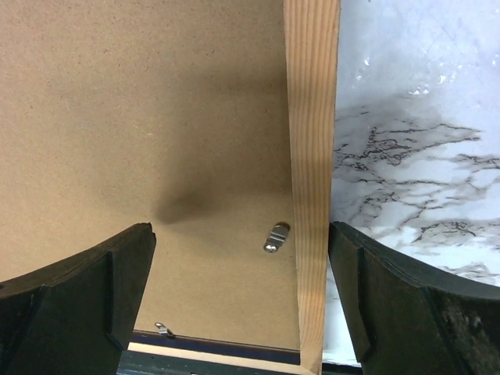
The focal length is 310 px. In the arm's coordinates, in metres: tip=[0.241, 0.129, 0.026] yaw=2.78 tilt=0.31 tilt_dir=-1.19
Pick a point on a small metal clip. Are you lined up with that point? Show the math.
Small metal clip: at (280, 232)
Where the gripper would land: (243, 219)
Offset right in the image ≈ 0.019 m
Offset up in the image ≈ -0.006 m
Image right, in the arm's axes = (cos(yaw), sin(yaw)) = (cos(2.78), sin(2.78)) = (-0.935, 0.354)
Image up, in the arm's axes = (-sin(yaw), cos(yaw)) = (-0.354, -0.935)
Move = offset right × image right + offset up × image up = 0.019 × (-0.935, 0.354) + (-0.006) × (-0.354, -0.935) = (-0.016, 0.012) m
New position = tip + move = (0.241, 0.129) + (-0.016, 0.012) = (0.225, 0.141) m
Distance to move = √((-0.016)² + 0.012²) = 0.02000 m
Lined up (within 0.02 m)? 0.02000 ≥ 0.02, so no
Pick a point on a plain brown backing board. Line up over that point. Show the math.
Plain brown backing board: at (144, 112)
Where the gripper would land: (243, 219)
Offset right in the image ≈ -0.042 m
Offset up in the image ≈ 0.052 m
Image right, in the arm's axes = (cos(yaw), sin(yaw)) = (cos(2.78), sin(2.78)) = (-0.935, 0.354)
Image up, in the arm's axes = (-sin(yaw), cos(yaw)) = (-0.354, -0.935)
Move = offset right × image right + offset up × image up = -0.042 × (-0.935, 0.354) + 0.052 × (-0.354, -0.935) = (0.021, -0.063) m
New position = tip + move = (0.241, 0.129) + (0.021, -0.063) = (0.262, 0.066) m
Distance to move = √(0.021² + (-0.063)²) = 0.066 m
Lined up before moving (within 0.02 m)? 0.066 ≥ 0.02, so no
